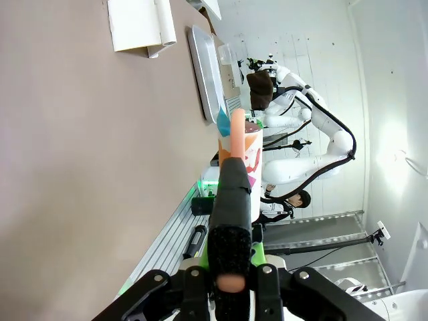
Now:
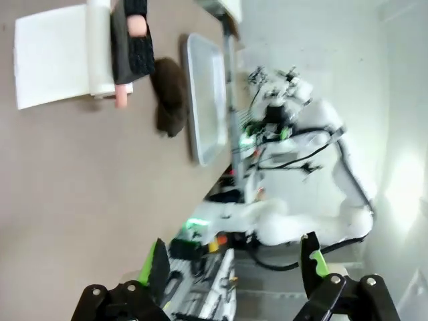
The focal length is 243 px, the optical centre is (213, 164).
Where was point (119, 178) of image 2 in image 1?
[166, 114]
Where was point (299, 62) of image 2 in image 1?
[275, 53]
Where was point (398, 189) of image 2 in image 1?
[386, 154]
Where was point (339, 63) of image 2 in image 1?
[313, 47]
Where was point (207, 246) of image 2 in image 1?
hidden
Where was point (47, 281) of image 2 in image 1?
[131, 170]
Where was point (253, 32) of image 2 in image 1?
[229, 30]
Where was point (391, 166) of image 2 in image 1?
[377, 134]
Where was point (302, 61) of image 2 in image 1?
[278, 53]
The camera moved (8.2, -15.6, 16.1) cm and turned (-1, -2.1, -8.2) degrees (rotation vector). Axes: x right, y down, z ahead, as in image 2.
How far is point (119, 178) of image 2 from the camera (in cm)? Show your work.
Match in image 1: (166, 114)
Lens distortion: too large to triangulate
Depth by eye ≈ 36.9 cm
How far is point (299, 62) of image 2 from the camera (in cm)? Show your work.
Match in image 1: (275, 53)
Lens distortion: too large to triangulate
Depth by eye ≈ 315.6 cm
